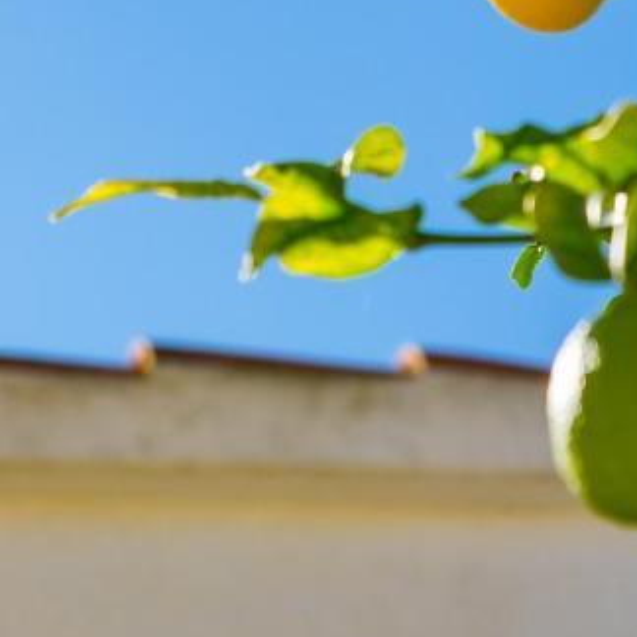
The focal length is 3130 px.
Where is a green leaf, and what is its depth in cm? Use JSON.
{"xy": [156, 191], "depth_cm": 90.5}
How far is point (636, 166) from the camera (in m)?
0.86
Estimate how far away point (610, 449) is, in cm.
85.3
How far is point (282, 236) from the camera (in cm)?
90.8
